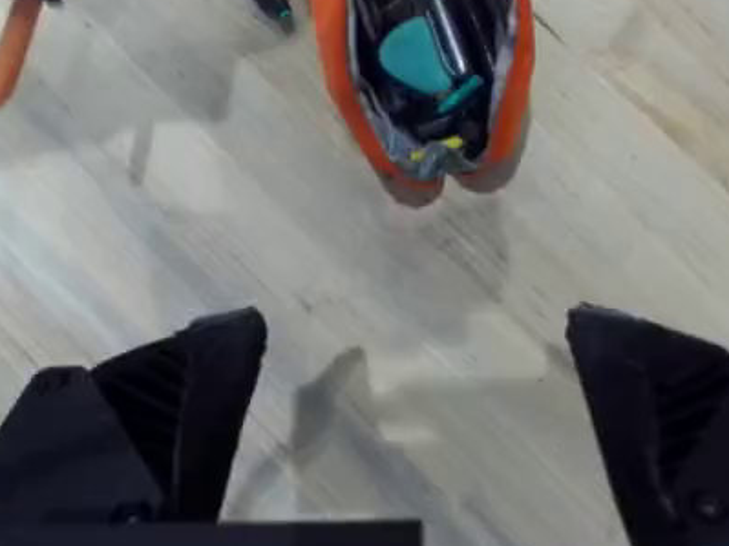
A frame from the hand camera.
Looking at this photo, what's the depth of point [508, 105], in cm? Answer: 29.5 cm
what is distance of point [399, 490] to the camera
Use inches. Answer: 14.1 in
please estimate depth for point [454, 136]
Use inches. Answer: 14.1 in
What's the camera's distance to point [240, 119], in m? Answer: 0.388 m
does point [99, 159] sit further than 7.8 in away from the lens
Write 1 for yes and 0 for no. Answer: 1
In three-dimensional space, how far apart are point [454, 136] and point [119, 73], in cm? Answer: 19.7 cm
